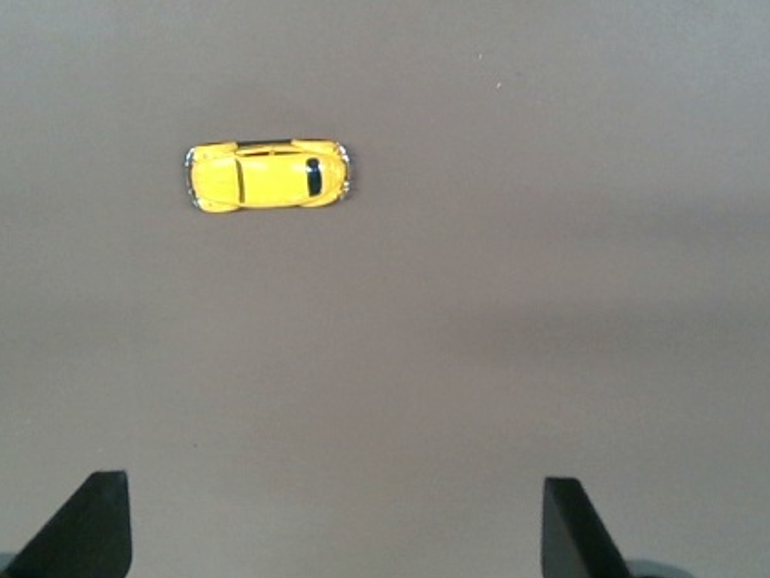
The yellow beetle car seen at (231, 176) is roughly 4.5 cm across.
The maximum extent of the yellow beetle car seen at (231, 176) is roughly 11.1 cm.
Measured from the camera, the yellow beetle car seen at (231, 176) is 47.2 cm away.
